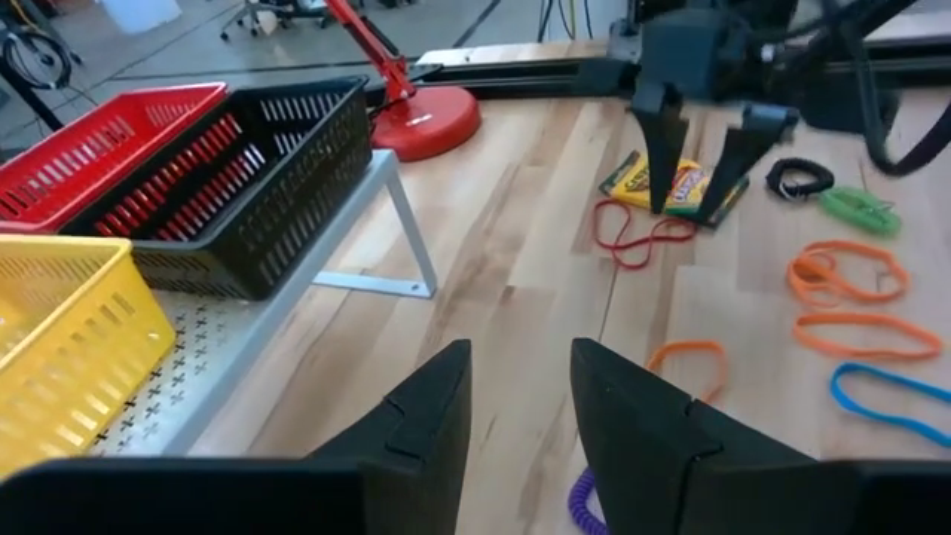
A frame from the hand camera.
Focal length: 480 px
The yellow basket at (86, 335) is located 19.1 cm from the end effector's fingertips.
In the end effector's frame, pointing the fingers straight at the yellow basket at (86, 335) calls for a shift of 17.1 cm left and 3.5 cm down.
